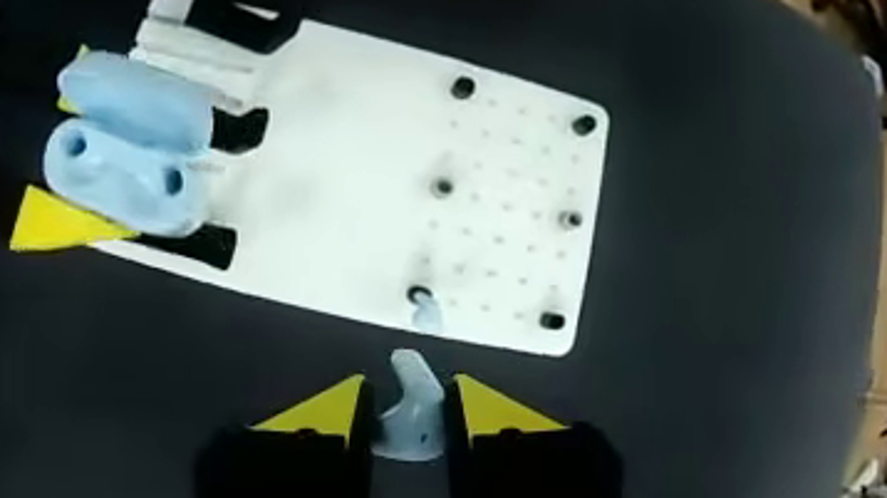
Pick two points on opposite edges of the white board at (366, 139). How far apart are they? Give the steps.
Physical size ≈ 15.8 cm
Edges: (327, 311), (389, 43)
Size in pixels = √((389 - 327)² + (311 - 43)²) = 275 px
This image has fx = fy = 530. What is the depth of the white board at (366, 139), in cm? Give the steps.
Depth = focal length · physical size / size in pixels = 530 · 15.8 / 275 = 30.5 cm
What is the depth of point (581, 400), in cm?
30.0
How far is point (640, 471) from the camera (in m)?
0.30
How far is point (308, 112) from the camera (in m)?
0.29
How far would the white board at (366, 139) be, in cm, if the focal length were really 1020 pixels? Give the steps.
Depth = focal length · physical size / size in pixels = 1020 · 15.8 / 275 = 58.6 cm
